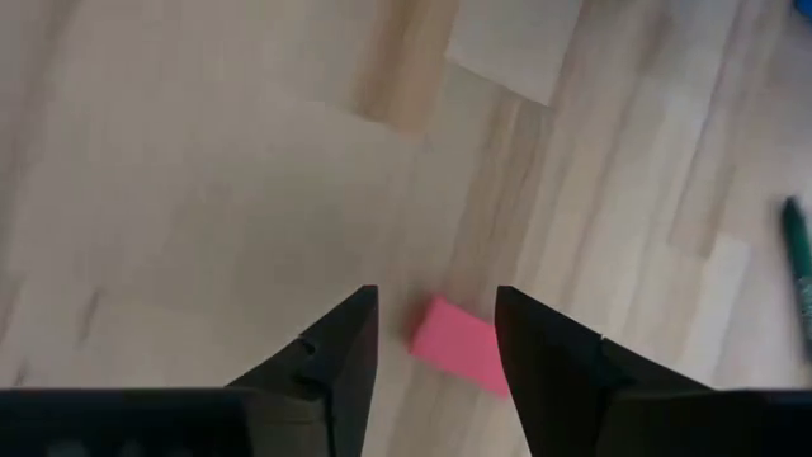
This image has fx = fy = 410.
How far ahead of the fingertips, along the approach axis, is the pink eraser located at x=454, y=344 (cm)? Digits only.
1.7

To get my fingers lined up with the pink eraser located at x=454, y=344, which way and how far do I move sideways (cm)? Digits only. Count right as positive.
0.6

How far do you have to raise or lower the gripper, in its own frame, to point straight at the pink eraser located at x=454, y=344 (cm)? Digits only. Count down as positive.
2.6

